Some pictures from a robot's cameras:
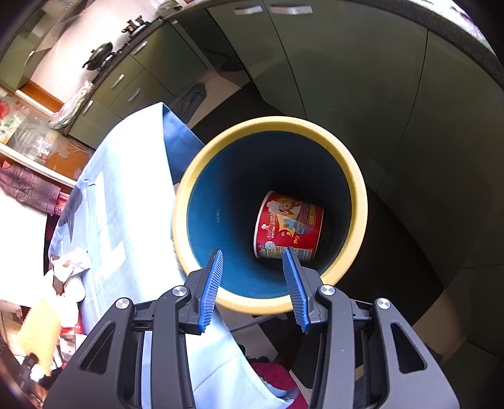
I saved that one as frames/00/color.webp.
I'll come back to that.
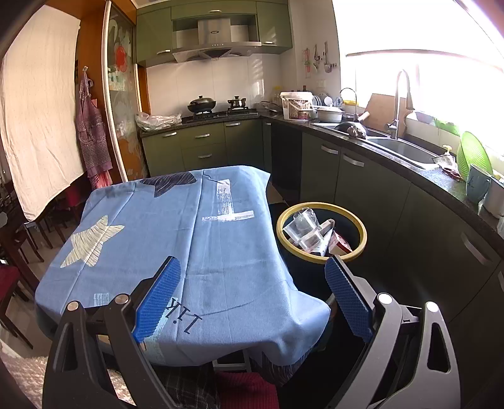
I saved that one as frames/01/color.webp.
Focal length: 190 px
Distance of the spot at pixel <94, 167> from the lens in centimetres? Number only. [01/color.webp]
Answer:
111.9
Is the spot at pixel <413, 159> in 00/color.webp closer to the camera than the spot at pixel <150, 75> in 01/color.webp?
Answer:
yes
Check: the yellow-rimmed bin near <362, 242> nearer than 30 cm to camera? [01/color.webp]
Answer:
no
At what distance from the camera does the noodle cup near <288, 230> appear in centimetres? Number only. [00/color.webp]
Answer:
31.2
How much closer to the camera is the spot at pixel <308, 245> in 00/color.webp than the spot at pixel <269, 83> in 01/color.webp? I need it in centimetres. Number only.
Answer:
186.6
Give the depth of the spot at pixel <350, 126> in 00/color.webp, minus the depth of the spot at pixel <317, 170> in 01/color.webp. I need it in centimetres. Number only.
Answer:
-55.7
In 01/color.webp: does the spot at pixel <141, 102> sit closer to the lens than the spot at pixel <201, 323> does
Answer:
no
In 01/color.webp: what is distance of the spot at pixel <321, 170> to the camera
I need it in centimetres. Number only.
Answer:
102.4
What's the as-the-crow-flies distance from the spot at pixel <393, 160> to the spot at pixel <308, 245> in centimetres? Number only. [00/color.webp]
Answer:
37.4
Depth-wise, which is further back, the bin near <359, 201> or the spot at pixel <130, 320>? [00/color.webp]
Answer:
bin near <359, 201>
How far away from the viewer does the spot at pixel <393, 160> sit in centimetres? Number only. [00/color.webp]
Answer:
41.4
